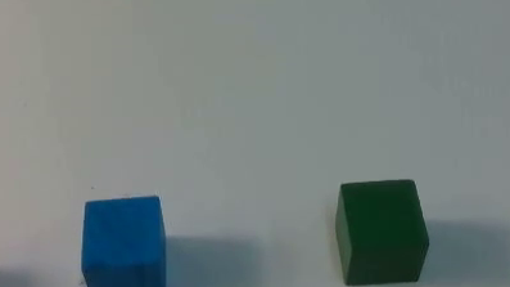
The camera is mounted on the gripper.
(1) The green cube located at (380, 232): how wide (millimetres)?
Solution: Approximately 63 millimetres
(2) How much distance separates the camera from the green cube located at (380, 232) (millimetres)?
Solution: Approximately 486 millimetres
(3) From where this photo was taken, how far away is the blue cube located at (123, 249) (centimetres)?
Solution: Approximately 48.6 centimetres
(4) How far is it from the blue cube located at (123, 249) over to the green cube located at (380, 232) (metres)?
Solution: Approximately 0.160 metres
